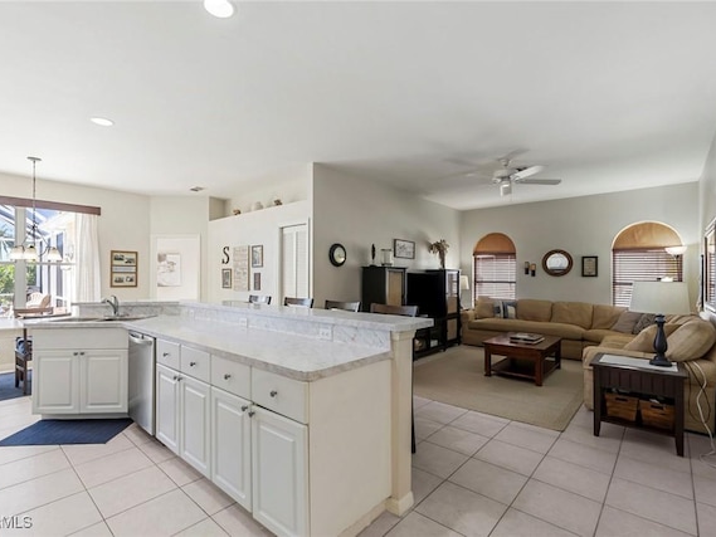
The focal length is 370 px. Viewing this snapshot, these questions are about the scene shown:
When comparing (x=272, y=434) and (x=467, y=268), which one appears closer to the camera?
(x=272, y=434)

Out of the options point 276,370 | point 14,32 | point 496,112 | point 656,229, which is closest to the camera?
point 276,370

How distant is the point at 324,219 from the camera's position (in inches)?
191

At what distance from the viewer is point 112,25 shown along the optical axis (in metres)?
2.09

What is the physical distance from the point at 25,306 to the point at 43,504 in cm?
450

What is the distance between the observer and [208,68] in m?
2.54

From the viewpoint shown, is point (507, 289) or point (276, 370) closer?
point (276, 370)

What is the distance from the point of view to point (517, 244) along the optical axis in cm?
754

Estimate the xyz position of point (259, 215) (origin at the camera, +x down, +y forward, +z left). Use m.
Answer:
(-0.82, 5.66, 1.54)

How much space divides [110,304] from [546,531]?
4.10 metres

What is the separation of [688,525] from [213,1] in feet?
12.5

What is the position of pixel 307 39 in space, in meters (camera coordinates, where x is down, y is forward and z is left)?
(-1.42, 2.25, 0.31)

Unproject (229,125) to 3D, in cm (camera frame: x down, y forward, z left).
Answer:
(-139, 350, 124)

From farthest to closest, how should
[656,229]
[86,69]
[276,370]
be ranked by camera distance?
[656,229], [86,69], [276,370]

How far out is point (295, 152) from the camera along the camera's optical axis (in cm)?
430

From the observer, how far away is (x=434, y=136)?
12.7 feet

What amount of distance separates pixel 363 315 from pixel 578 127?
294 centimetres

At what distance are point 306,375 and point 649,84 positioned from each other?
10.8 ft

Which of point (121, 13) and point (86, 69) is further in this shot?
point (86, 69)

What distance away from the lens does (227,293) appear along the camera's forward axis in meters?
6.30

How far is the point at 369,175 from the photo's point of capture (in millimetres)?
5355

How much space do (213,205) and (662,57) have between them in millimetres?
6356

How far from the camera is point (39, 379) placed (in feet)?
10.5
